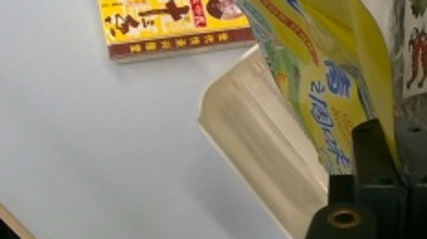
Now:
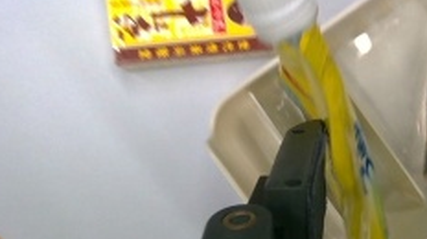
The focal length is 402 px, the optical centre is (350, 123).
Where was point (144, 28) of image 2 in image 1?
[133, 25]
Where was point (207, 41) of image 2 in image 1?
[189, 35]
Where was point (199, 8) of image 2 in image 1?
[181, 5]
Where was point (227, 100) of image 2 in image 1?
[213, 84]
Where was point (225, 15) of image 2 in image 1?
[205, 11]
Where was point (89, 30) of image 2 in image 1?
[82, 28]
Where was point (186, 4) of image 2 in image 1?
[170, 2]
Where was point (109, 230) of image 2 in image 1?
[113, 206]
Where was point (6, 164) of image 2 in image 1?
[15, 152]
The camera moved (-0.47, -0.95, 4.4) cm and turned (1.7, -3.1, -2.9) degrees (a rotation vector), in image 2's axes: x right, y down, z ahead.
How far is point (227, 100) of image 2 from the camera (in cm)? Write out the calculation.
Same point in image 1: (213, 84)
Lens distortion: small
Corrected for the turn = (213, 84) rotated by (-1.7, 3.1, 2.9) degrees = (239, 90)
Shift in x = 239 - 227 = 12 px
Pixels from centre = 239 - 350 = -111 px
Depth = (focal length * move right - pixels from centre * move ahead) / shift = (402 * (-0.47) - (-111) * 4.4) / 12 = (-188.94 - (-488.4)) / 12 = 299.46 / 12 = 25.0 cm
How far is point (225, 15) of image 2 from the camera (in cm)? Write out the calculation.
Same point in image 1: (205, 11)
Lens distortion: small
Corrected for the turn = (205, 11) rotated by (-1.7, 3.1, 2.9) degrees = (236, 19)
Shift in x = 236 - 225 = 11 px
Pixels from centre = 236 - 350 = -114 px
Depth = (focal length * move right - pixels from centre * move ahead) / shift = (402 * (-0.47) - (-114) * 4.4) / 11 = (-188.94 - (-501.6)) / 11 = 312.66 / 11 = 28.4 cm
